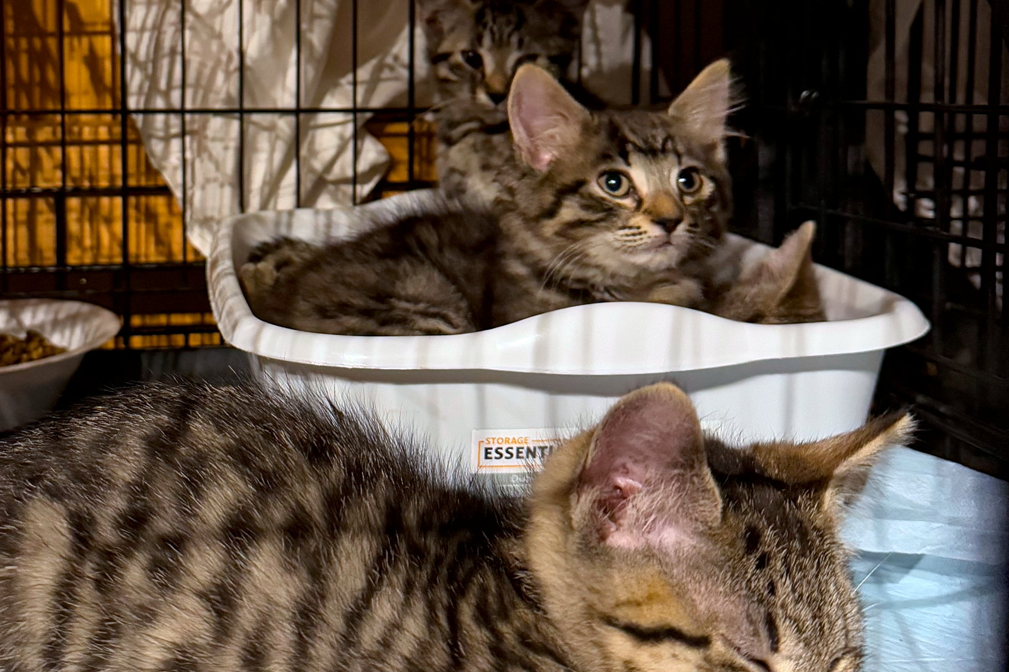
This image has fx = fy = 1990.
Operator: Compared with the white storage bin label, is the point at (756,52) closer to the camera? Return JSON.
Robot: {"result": false}
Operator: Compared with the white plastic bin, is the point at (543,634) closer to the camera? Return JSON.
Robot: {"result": true}
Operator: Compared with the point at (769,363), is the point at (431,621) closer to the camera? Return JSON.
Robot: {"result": true}
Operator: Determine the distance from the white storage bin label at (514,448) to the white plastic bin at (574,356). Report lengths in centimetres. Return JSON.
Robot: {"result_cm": 5.8}
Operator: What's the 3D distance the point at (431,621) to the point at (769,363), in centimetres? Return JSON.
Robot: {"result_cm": 22.8}
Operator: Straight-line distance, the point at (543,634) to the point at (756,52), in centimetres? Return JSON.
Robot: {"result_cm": 49.6}
